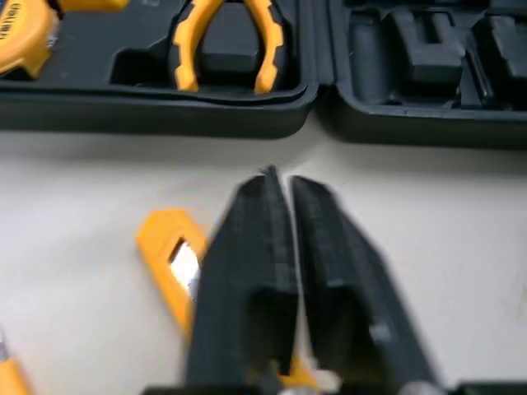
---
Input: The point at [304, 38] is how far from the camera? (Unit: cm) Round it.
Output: about 16 cm
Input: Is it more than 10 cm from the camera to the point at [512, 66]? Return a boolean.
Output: true
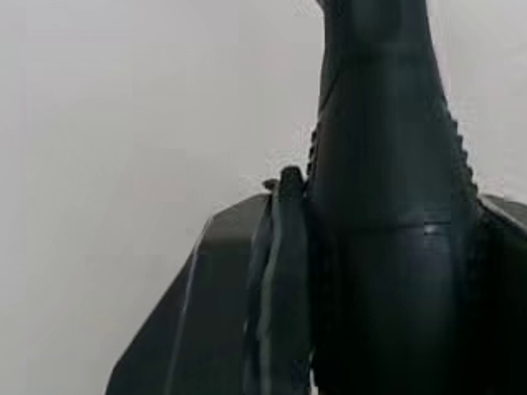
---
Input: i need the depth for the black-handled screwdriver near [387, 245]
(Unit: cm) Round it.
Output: about 7 cm
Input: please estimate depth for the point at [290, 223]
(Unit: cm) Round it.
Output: about 8 cm
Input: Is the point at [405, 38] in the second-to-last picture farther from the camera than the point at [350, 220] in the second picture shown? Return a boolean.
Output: true
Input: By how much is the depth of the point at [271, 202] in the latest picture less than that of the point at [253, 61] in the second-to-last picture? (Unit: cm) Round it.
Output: 7 cm
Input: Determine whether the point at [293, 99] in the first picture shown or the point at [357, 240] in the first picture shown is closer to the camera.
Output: the point at [357, 240] in the first picture shown
